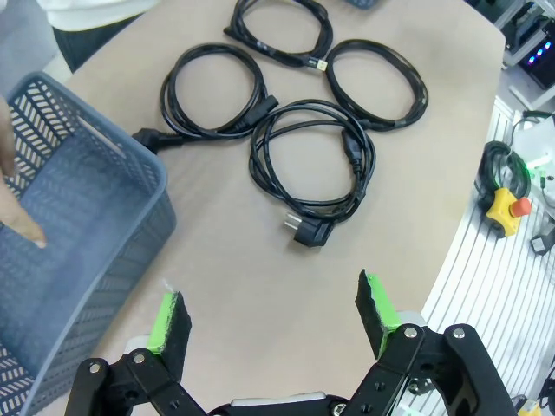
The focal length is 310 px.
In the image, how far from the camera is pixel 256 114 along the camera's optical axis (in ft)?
1.208

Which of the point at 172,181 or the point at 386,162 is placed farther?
the point at 386,162

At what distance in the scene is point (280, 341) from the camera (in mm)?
330

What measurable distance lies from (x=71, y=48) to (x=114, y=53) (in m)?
0.150

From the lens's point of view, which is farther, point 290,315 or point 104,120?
point 290,315

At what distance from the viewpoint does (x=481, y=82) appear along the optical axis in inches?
19.60

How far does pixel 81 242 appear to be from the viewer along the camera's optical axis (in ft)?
1.055

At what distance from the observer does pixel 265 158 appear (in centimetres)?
37.0

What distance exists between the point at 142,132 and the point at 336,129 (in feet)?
0.817

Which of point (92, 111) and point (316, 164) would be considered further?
point (316, 164)

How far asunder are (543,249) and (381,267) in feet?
1.736

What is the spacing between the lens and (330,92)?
0.426 meters

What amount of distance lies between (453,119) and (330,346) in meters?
0.403

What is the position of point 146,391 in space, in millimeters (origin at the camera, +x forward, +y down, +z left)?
(76, 52, 39)

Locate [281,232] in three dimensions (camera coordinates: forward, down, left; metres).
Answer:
(0.363, 0.023, -0.003)

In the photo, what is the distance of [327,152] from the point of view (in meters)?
0.399

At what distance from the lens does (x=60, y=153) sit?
0.342 meters
